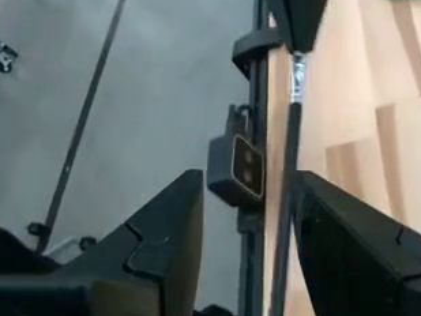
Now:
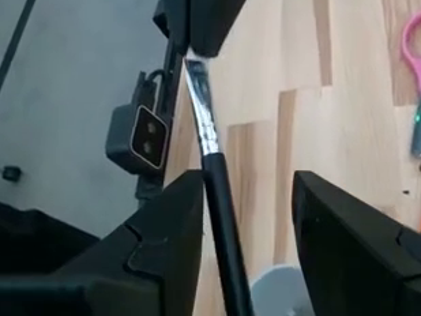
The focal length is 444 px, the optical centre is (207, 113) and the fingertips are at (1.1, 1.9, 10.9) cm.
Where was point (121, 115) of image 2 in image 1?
[218, 145]
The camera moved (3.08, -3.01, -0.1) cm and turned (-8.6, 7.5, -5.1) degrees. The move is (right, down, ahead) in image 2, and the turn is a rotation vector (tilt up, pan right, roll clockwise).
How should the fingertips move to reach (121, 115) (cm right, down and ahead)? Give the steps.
In image 1: (218, 145)
Lens distortion: small
Without the rotation = (218, 145) rotated by (8.6, -7.5, 5.1) degrees = (160, 76)
Parallax in x = 160 - 121 = 39 px
Pixels from centre = 160 - 207 = -47 px
Depth = (focal length * move right - pixels from centre * move ahead) / parallax = (444 * 3.08 - (-47) * (-0.1)) / 39 = (1367.52 - 4.7) / 39 = 1362.82 / 39 = 34.9 cm
Right of the camera = (x - centre x) * depth / focal length = (121 - 207) * 34.9 / 444 = -6.8 cm
Down from the camera = (y - centre y) * depth / focal length = (115 - 113) * 34.9 / 444 = 0.2 cm
Offset = (right, down, depth) - fingertips = (-6.8, 0.2, 34.9) - (1.1, 1.9, 10.9) = (-7.9, -1.7, 24.0) cm
If I closed now, would that point be between the fingertips? no
